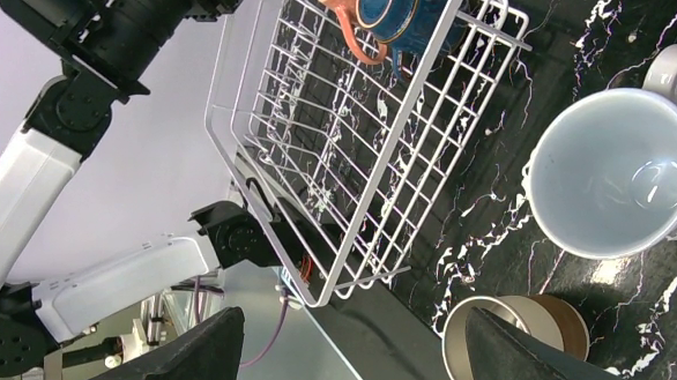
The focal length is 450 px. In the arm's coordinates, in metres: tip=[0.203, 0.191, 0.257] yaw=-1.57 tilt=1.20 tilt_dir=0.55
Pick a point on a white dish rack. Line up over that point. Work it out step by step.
White dish rack: at (358, 146)
Spot straight below the gripper: (655, 292)
Offset right in the image ≈ -0.319 m
Offset up in the image ≈ 0.171 m
Image right, in the arm's axes = (cos(yaw), sin(yaw)) = (cos(-1.57), sin(-1.57)) = (0.001, -1.000)
Image up, in the arm's axes = (-sin(yaw), cos(yaw)) = (1.000, 0.001)
Move = offset right · image right + offset up · image up = -0.319 · (0.001, -1.000) + 0.171 · (1.000, 0.001) = (0.171, 0.319) m
New position = tip + move = (0.203, 0.191) + (0.171, 0.319) = (0.374, 0.510) m
Distance to move = √(0.171² + 0.319²) = 0.362 m
Lined up before the move (within 0.02 m)? 0.362 ≥ 0.02, so no
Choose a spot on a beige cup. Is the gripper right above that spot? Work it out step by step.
Beige cup: at (545, 318)
Spot straight below the gripper: (655, 292)
Offset right in the image ≈ -0.050 m
Offset up in the image ≈ -0.017 m
Image right, in the arm's axes = (cos(yaw), sin(yaw)) = (cos(-1.57), sin(-1.57)) = (0.001, -1.000)
Image up, in the arm's axes = (-sin(yaw), cos(yaw)) = (1.000, 0.001)
Move = offset right · image right + offset up · image up = -0.050 · (0.001, -1.000) + (-0.017) · (1.000, 0.001) = (-0.017, 0.050) m
New position = tip + move = (0.203, 0.191) + (-0.017, 0.050) = (0.186, 0.241) m
Distance to move = √((-0.017)² + 0.050²) = 0.053 m
Lined up (within 0.02 m)? 0.053 ≥ 0.02, so no
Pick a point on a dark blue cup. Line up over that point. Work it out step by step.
Dark blue cup: at (402, 6)
Spot straight below the gripper: (655, 292)
Offset right in the image ≈ -0.131 m
Offset up in the image ≈ 0.221 m
Image right, in the arm's axes = (cos(yaw), sin(yaw)) = (cos(-1.57), sin(-1.57)) = (0.001, -1.000)
Image up, in the arm's axes = (-sin(yaw), cos(yaw)) = (1.000, 0.001)
Move = offset right · image right + offset up · image up = -0.131 · (0.001, -1.000) + 0.221 · (1.000, 0.001) = (0.221, 0.131) m
New position = tip + move = (0.203, 0.191) + (0.221, 0.131) = (0.424, 0.322) m
Distance to move = √(0.221² + 0.131²) = 0.257 m
Lined up before the move (within 0.02 m)? 0.257 ≥ 0.02, so no
